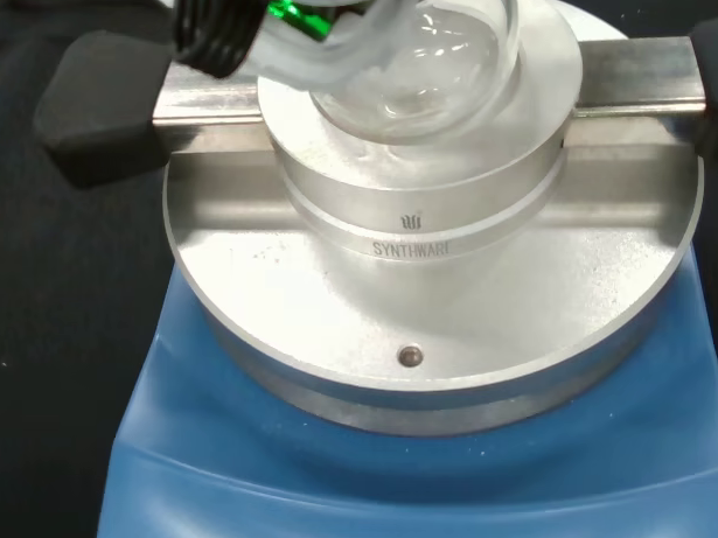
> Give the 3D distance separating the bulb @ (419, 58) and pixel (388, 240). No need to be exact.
4 cm.
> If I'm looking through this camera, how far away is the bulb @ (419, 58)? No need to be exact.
16 cm.
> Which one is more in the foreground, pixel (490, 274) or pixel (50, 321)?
Pixel (490, 274).
